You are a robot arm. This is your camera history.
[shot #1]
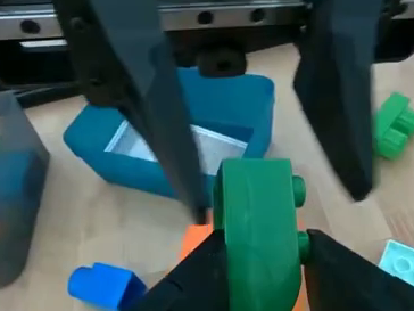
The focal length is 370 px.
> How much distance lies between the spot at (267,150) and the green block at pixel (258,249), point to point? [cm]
30.1 cm
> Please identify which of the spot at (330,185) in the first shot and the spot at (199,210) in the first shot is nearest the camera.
the spot at (199,210) in the first shot
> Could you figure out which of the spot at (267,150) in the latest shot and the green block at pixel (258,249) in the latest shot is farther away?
the spot at (267,150) in the latest shot
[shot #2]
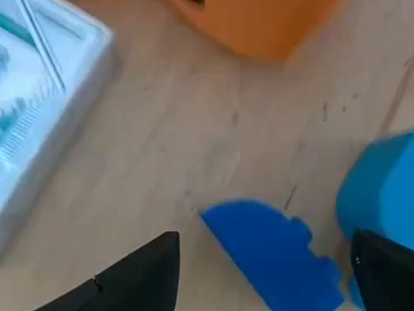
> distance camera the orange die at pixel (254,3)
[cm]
10.3 cm
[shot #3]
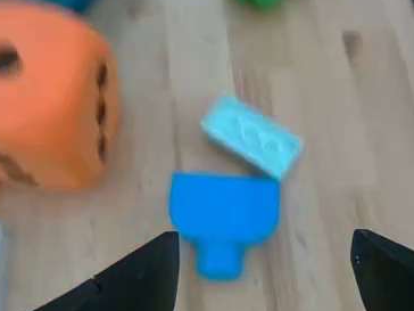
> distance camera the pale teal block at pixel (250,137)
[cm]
24.7 cm
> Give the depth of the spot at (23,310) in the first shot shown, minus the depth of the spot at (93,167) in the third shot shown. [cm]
11.3 cm
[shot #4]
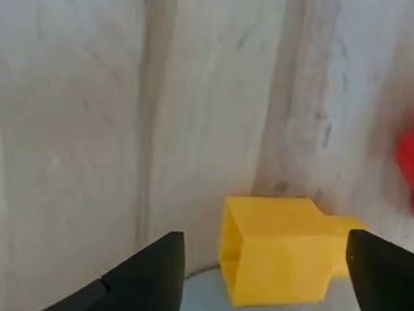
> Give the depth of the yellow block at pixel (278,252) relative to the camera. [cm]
12.9 cm
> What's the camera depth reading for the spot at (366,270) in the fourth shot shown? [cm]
8.9 cm
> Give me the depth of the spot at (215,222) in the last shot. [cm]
15.8 cm
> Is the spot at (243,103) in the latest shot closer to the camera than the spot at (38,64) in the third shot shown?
yep
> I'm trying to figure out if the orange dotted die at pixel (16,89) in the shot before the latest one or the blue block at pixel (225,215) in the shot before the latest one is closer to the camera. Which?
the orange dotted die
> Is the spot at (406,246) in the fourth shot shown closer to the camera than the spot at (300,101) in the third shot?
yep
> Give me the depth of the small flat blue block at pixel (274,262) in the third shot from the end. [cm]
10.6 cm
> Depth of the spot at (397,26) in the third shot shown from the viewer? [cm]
30.5 cm
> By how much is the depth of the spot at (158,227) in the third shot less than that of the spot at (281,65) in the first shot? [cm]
24.0 cm
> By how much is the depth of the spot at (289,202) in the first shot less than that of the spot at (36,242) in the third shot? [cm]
13.0 cm
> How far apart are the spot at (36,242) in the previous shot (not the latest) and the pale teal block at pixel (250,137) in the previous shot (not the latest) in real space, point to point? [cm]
15.0 cm
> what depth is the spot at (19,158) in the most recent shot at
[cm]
13.6 cm
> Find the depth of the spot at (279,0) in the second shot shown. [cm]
9.7 cm
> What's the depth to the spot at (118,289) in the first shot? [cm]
28.6 cm
